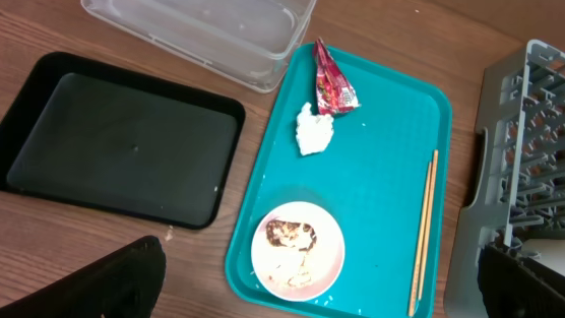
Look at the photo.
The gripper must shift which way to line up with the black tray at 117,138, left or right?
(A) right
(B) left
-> B
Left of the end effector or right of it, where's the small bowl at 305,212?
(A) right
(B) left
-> B
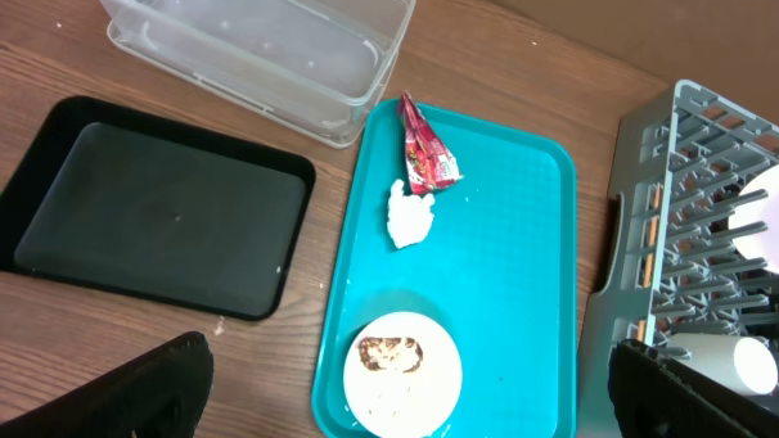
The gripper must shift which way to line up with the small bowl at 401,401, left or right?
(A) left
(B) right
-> A
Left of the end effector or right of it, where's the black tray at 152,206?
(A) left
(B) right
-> A
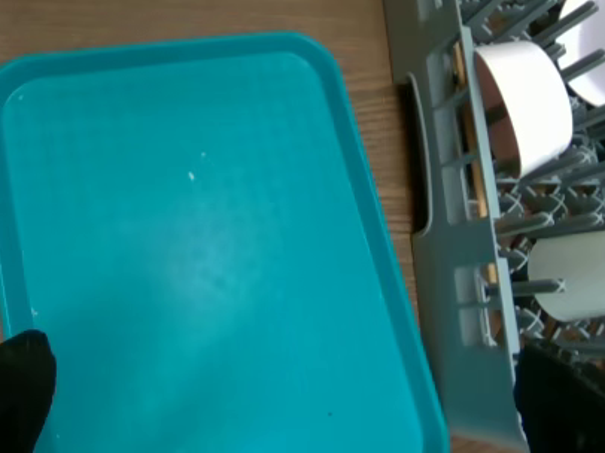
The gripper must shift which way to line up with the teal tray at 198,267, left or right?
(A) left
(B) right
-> A
